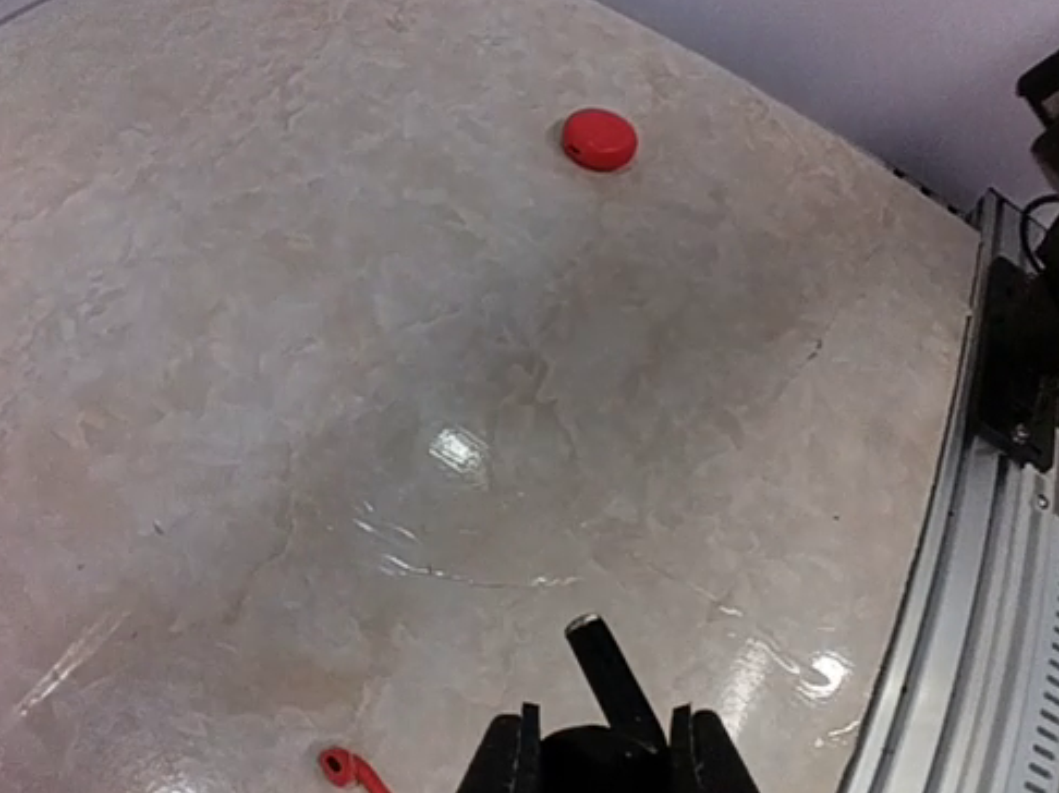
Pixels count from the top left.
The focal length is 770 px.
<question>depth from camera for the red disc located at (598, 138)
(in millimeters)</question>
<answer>The depth is 472 millimeters.</answer>
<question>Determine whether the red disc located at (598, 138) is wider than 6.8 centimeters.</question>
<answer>no</answer>
